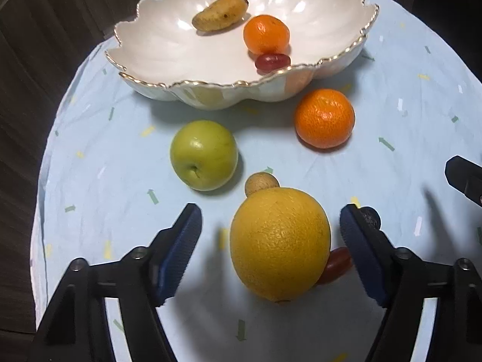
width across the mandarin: 44 mm
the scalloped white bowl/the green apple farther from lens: the scalloped white bowl
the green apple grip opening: 46 mm
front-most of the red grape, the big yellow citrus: the big yellow citrus
